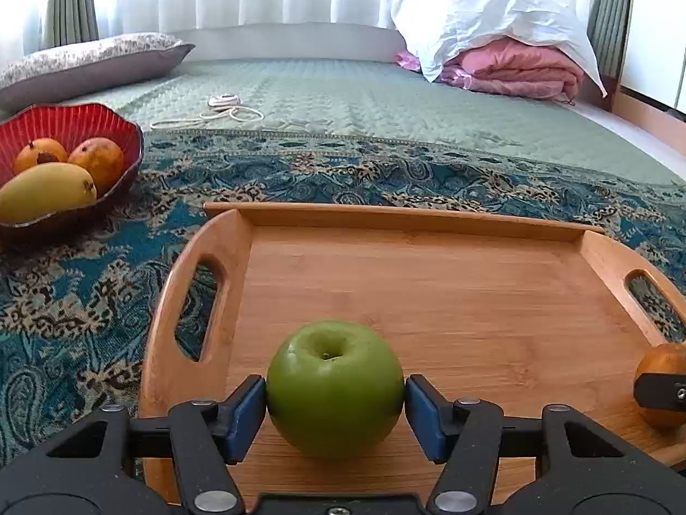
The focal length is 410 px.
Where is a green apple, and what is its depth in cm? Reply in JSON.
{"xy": [335, 382], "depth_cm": 13.4}
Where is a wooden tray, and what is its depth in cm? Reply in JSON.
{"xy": [515, 312], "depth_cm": 26.5}
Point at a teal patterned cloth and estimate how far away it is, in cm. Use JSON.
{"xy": [15, 344], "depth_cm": 20.9}
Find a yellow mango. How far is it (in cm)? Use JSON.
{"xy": [45, 188], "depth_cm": 29.1}
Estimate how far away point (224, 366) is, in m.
0.210
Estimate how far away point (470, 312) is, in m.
0.262
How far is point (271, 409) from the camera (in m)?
0.144
